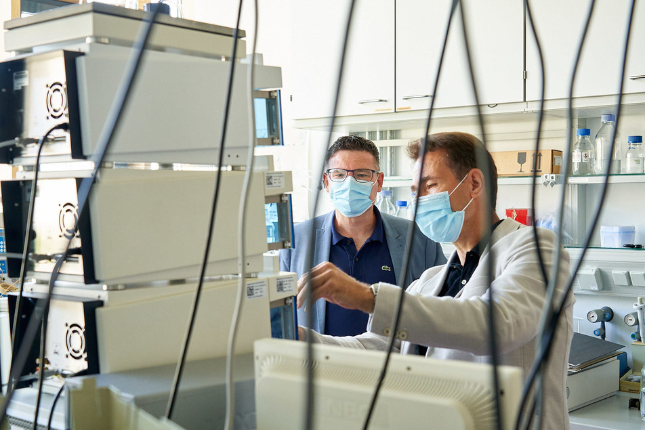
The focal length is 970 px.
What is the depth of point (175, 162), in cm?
193.4
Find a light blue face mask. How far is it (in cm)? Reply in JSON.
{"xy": [440, 216], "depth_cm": 227.9}
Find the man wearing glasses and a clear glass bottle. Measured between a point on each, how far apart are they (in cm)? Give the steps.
Man wearing glasses: at (356, 236), depth ≈ 286.2 cm
Clear glass bottle: at (606, 146), depth ≈ 289.2 cm
Offset across the image ≈ 79.5 cm
Depth offset = 289.2 - 286.2 = 3.0 cm
Straight-line distance = √(offset across the image² + depth offset²) = √(79.5² + 3.0²) = 79.6 cm
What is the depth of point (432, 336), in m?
1.96
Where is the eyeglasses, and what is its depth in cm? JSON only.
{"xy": [354, 173], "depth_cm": 281.4}
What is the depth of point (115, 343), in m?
1.85
